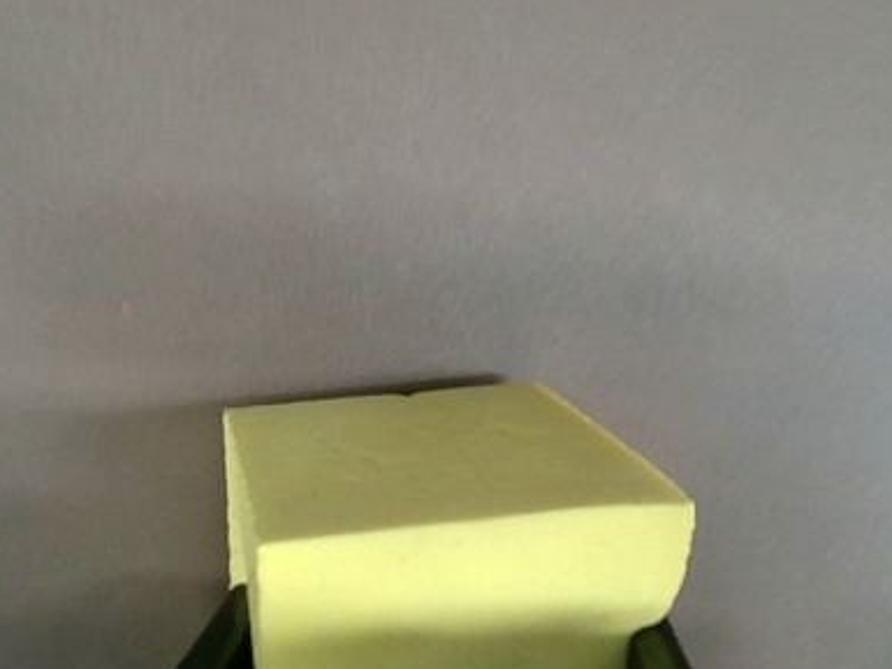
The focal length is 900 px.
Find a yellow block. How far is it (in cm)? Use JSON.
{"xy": [455, 556], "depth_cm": 12.0}
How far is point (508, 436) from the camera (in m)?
0.153
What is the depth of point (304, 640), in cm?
11.5
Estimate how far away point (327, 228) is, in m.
0.169
